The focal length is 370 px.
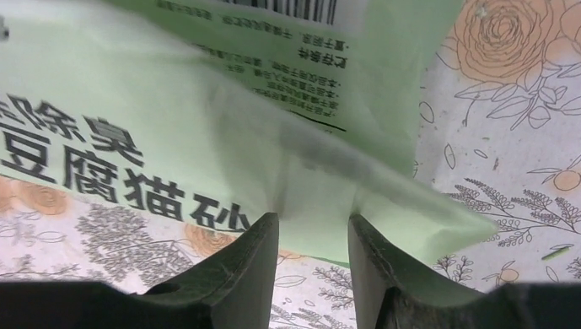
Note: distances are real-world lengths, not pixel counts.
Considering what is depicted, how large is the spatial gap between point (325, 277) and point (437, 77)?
0.410 ft

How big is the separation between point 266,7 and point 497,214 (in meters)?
0.144

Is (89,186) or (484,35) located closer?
(484,35)

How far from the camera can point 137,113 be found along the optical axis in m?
0.142

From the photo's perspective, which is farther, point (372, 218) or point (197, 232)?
point (197, 232)

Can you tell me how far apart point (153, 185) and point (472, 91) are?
0.472ft

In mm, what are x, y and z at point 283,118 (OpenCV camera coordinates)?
(-2, -16, 133)

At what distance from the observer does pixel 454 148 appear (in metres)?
0.163

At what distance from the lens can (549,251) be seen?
6.95 inches

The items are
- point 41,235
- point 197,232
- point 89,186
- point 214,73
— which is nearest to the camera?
point 214,73

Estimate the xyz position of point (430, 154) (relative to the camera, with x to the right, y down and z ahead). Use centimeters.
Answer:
(6.6, -0.5, 16.7)

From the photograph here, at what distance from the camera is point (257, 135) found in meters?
0.138

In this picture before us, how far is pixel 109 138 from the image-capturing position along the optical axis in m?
0.152

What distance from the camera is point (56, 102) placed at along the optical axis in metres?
0.147

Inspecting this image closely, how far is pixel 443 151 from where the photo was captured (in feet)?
0.541

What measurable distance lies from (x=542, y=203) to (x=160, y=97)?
176 millimetres

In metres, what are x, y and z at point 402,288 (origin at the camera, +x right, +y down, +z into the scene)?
(0.023, 0.025, 0.072)

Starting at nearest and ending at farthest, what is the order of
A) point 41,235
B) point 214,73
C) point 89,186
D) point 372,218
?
point 214,73
point 372,218
point 89,186
point 41,235

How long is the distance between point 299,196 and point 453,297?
9.1cm

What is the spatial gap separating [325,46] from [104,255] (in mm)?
194

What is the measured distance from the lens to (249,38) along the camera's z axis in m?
0.127

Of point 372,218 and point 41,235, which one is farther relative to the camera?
point 41,235

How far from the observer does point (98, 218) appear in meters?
0.220
